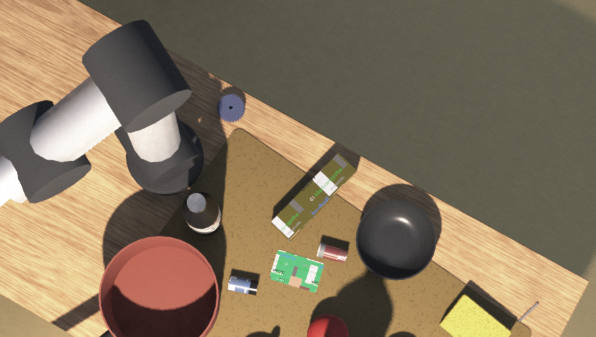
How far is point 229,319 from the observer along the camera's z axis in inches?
90.26

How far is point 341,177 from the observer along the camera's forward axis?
7.533 feet

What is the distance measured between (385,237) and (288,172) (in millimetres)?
208

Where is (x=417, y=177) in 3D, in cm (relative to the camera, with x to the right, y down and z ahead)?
(28.2, 2.1, 308.4)

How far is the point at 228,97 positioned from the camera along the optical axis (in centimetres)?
233.9

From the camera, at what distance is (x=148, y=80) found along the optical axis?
169.5cm

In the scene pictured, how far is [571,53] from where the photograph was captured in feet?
10.281

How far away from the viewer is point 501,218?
3.070m

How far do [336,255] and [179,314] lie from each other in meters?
0.293

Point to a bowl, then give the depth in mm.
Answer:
(396, 240), 2312 mm

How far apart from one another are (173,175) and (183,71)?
0.245m

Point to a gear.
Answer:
(233, 111)

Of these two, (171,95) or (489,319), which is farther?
(489,319)

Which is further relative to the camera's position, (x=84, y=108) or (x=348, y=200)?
(x=348, y=200)

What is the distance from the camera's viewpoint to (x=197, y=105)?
2355 mm

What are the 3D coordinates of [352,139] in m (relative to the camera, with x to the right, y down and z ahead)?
(0.129, -0.069, 3.097)

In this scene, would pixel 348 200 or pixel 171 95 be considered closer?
pixel 171 95

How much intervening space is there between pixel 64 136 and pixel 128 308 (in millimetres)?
564

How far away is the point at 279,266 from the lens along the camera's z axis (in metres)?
2.307
